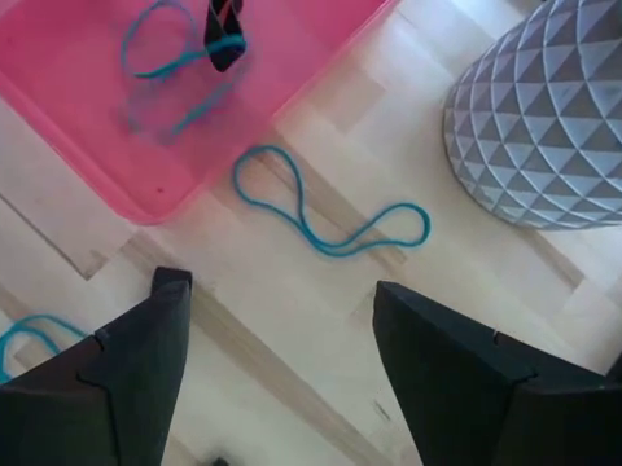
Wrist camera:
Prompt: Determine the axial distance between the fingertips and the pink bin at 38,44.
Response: Approximately 19.1 cm.

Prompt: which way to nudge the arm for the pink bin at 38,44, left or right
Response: Left.

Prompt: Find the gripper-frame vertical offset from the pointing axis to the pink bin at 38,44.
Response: 7.4 cm up.

